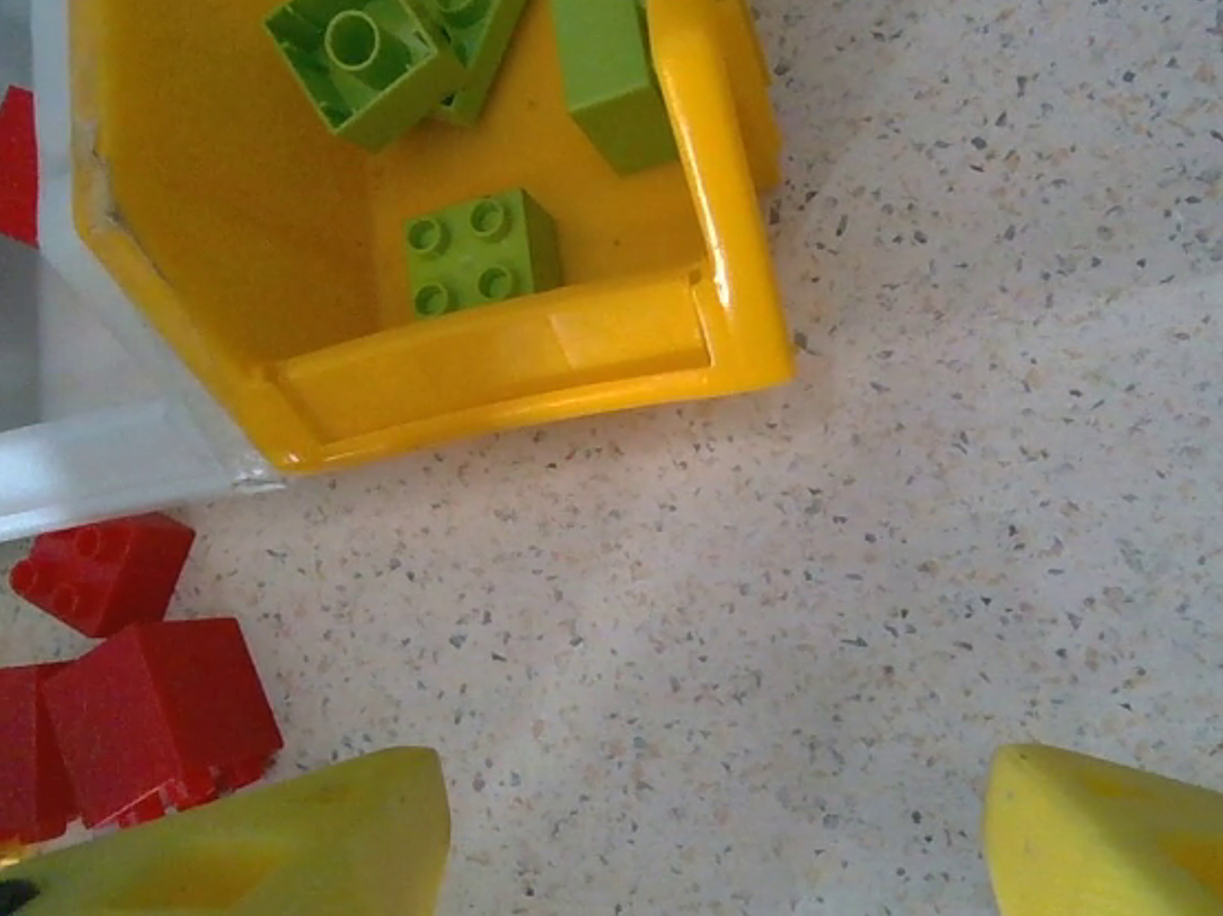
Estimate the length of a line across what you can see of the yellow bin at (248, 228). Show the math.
Real span ≈ 12.4 cm
Opposite edges: (76, 204), (755, 191)
Span in pixels = √((755 − 76)² + (204 − 191)²) = 679 px
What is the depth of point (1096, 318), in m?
0.181
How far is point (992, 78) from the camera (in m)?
0.193
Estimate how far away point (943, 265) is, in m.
0.191
